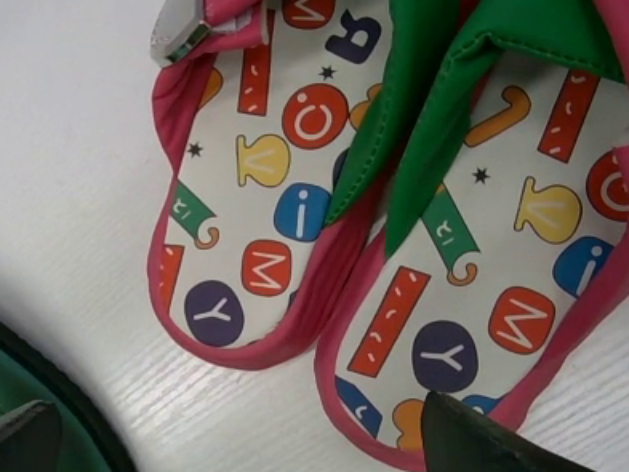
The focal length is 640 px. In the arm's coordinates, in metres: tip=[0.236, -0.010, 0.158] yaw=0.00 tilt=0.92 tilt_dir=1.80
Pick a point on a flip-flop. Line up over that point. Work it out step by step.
Flip-flop: pixel (519, 234)
Where the gripper would land: (322, 382)
Error right in the image ≈ 0.072 m
Error up in the image ≈ 0.053 m
Image right, in the arm's axes = (cos(yaw), sin(yaw)) = (cos(0.00), sin(0.00)) = (1.000, 0.000)
Image up, in the arm's axes = (-sin(yaw), cos(yaw)) = (0.000, 1.000)
Move = error right × image right + error up × image up = 0.072 × (1.000, 0.000) + 0.053 × (0.000, 1.000) = (0.072, 0.053) m
New position = tip + move = (0.236, -0.010) + (0.072, 0.053) = (0.308, 0.043) m
Length of the move = √(0.072² + 0.053²) = 0.089 m
Lined up before moving (within 0.02 m)? 0.089 ≥ 0.02, so no
